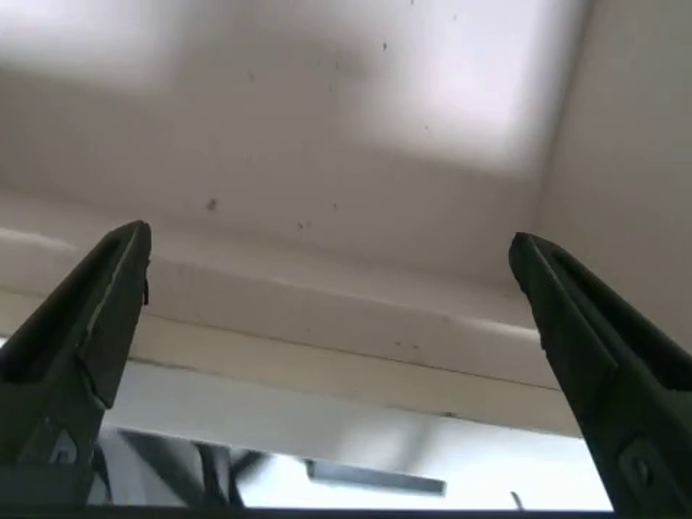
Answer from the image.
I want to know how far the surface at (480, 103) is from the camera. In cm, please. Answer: Approximately 27.4cm.
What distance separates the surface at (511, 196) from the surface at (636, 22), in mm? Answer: My estimate is 100mm.
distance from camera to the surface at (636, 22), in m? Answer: 0.235m, roughly.
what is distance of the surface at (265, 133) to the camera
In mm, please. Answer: Somewhere near 258mm.
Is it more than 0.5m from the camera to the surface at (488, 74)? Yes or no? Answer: No.
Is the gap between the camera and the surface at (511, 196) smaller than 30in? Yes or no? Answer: Yes.
